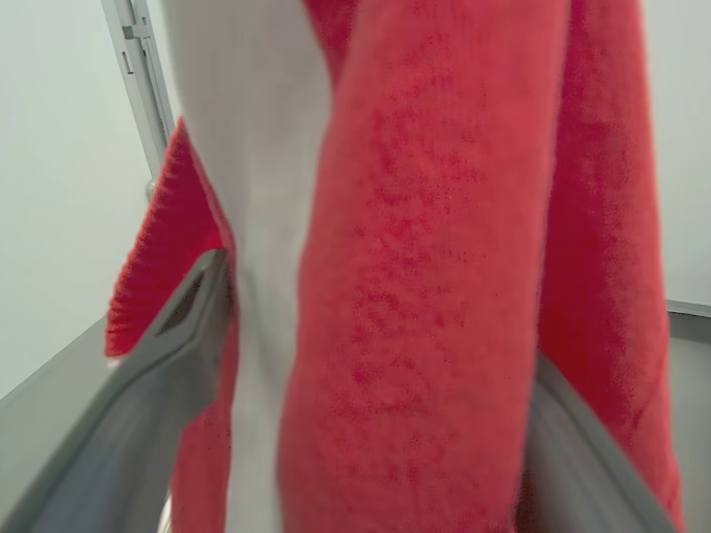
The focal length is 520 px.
Determine whether pixel (88,232) is positioned at a distance of less than 2 metres from the camera. (yes/no)
Yes.
Along the viewing direction, how far away is pixel (603,324)?
0.095 metres.
Compute the depth of pixel (136,151) in camera coordinates.
0.835 metres.
Would pixel (179,339) be more than 0.035 metres from the camera in this shot? (yes/no)
Yes.
